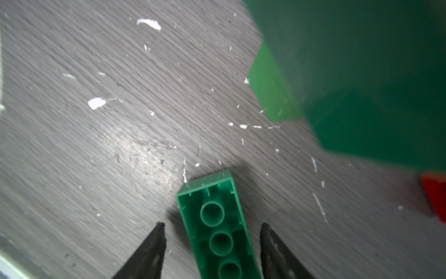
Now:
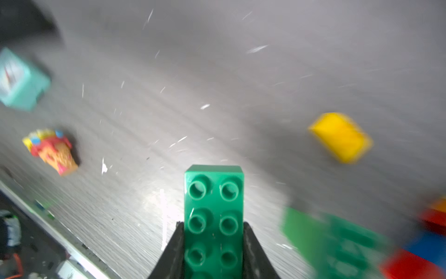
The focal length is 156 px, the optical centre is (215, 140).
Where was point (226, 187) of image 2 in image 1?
moved
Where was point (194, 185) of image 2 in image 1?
moved
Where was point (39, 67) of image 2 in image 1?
out of view
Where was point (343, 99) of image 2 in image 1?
out of view
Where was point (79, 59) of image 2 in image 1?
out of view
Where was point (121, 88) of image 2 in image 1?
out of view
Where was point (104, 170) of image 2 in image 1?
out of view
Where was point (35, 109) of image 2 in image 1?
out of view
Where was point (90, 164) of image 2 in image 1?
out of view
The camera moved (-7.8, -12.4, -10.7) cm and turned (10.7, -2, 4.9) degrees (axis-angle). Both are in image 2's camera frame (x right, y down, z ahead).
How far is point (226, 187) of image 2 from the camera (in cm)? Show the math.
Match in image 1: it moved, so can't triangulate
Depth ≈ 8.0 cm
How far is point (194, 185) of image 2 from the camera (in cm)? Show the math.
Match in image 1: it moved, so can't triangulate
Depth ≈ 8.2 cm
